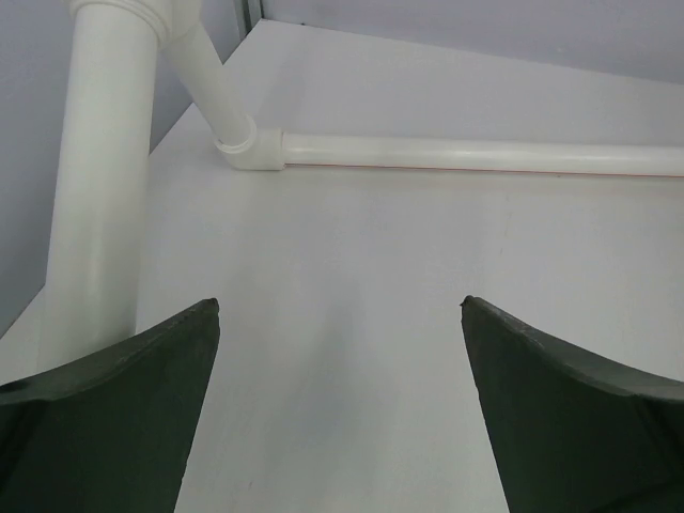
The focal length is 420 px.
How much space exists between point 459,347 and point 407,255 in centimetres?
7.5

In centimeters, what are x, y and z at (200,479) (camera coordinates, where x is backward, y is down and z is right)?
(-21.2, 11.3, -7.4)

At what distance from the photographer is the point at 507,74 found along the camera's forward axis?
44.4 cm

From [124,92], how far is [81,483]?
0.118m

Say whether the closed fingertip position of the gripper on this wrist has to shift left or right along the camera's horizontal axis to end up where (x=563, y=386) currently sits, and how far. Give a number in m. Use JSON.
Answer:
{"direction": "right", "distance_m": 0.045}

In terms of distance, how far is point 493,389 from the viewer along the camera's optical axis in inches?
4.74

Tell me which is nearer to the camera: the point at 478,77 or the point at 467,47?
the point at 478,77

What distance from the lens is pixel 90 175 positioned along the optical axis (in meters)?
0.130

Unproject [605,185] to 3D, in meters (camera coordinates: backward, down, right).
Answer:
(-0.346, -0.062, 0.217)

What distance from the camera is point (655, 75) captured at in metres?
0.446

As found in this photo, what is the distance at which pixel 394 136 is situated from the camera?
0.378 m

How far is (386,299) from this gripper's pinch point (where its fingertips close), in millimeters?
131

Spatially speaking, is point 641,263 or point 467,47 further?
point 467,47

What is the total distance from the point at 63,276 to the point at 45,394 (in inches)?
2.64

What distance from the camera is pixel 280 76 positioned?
434 mm

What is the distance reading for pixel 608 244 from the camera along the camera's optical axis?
308 mm

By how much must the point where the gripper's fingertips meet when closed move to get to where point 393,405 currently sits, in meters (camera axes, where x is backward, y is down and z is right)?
(-0.087, 0.065, 0.029)

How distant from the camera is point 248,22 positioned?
51.4 centimetres

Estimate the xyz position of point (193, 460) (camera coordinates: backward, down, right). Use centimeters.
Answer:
(-21.7, 10.5, -8.0)

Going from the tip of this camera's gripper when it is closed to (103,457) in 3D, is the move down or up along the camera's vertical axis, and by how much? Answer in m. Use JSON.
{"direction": "down", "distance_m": 0.020}

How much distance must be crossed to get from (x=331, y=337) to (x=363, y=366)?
0.089 feet

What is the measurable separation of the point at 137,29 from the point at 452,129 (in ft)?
0.988

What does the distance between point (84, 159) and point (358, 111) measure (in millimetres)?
307

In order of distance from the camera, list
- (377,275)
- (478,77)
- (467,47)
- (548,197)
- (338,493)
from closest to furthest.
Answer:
1. (338,493)
2. (377,275)
3. (548,197)
4. (478,77)
5. (467,47)

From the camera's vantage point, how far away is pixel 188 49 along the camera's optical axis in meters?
0.201

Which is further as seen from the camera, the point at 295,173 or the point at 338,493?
the point at 295,173

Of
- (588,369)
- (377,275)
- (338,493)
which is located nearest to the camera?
(588,369)
